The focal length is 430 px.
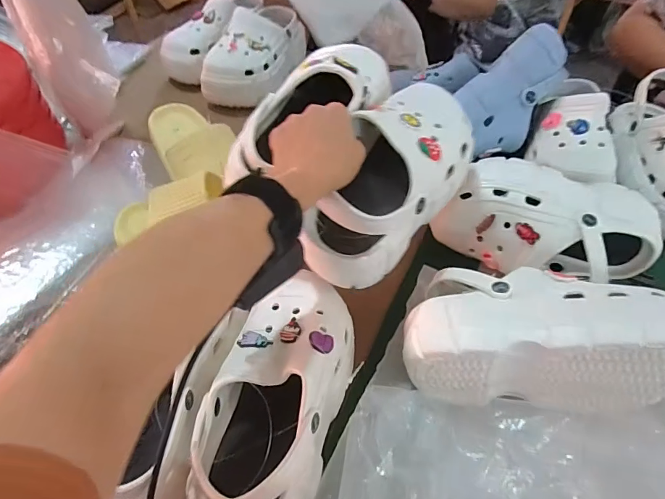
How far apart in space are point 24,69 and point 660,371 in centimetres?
83.7

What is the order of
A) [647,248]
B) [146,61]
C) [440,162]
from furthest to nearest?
[146,61], [647,248], [440,162]

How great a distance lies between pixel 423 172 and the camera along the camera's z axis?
39.6 cm

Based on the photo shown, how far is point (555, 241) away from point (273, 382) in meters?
0.337

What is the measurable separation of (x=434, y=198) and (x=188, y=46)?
0.648m

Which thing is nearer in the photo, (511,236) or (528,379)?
(528,379)

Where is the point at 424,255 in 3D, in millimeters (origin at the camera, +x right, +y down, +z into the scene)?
(124, 10, 576)

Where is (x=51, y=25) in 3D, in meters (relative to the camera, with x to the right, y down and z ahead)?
(-0.350, -0.277, 0.565)

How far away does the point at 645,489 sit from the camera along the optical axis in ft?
1.143

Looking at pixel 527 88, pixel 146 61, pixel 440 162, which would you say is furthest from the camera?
pixel 146 61

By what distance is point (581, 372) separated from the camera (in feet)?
1.159

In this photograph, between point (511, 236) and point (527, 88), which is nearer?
point (511, 236)

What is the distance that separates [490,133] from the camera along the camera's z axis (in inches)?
24.40

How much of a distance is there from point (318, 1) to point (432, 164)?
43.1cm

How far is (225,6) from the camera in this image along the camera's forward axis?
2.732 feet

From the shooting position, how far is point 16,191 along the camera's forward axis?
1.920 feet

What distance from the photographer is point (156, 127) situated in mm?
694

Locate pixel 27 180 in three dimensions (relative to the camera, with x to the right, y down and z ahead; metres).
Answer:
(-0.403, -0.090, 0.587)

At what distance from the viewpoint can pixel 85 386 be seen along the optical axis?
0.172 m

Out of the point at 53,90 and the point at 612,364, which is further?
the point at 53,90

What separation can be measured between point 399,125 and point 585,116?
1.143 feet

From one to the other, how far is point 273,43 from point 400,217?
0.581 m

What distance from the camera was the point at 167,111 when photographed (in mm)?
702
